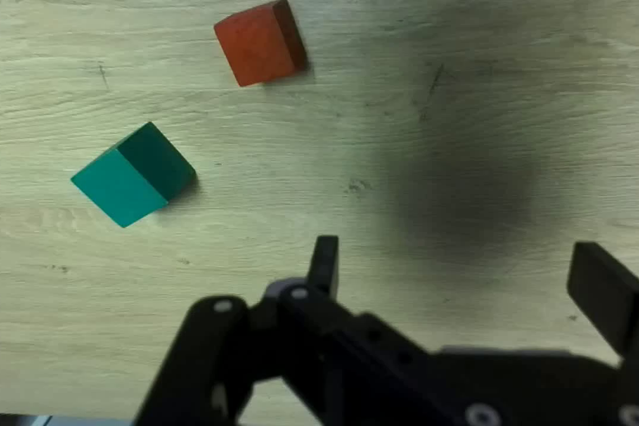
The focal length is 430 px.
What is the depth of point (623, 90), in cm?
29.7
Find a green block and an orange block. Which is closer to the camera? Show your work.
Green block: pixel (141, 172), depth: about 30.9 cm
Orange block: pixel (257, 33), depth: about 25.3 cm
Compare the depths: 25.3 < 30.9
Answer: orange block
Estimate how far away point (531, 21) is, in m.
0.277
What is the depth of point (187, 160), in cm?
34.6
